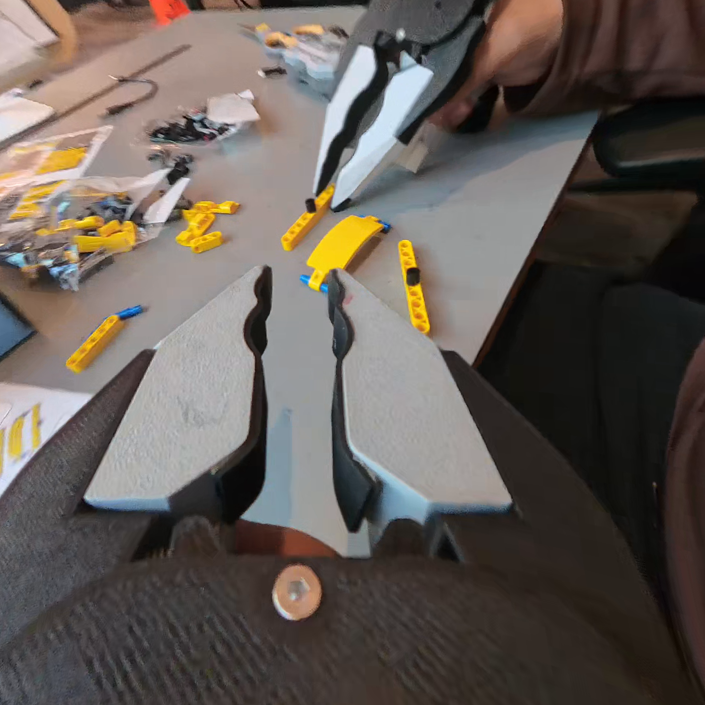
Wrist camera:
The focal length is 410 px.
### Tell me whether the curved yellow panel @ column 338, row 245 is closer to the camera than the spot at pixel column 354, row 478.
Nope.

